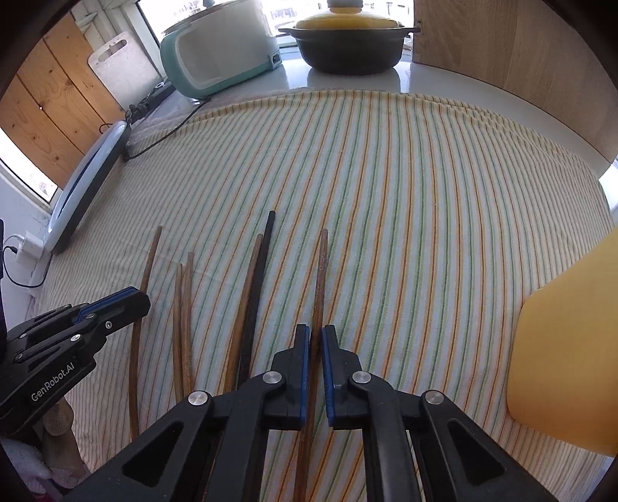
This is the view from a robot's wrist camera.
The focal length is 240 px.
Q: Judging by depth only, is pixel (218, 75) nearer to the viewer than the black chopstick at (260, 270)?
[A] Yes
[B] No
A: [B]
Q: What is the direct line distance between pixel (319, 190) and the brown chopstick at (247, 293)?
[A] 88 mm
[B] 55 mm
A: [A]
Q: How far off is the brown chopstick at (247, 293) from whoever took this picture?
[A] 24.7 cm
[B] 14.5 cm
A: [B]
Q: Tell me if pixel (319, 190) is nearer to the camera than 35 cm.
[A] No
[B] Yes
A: [B]
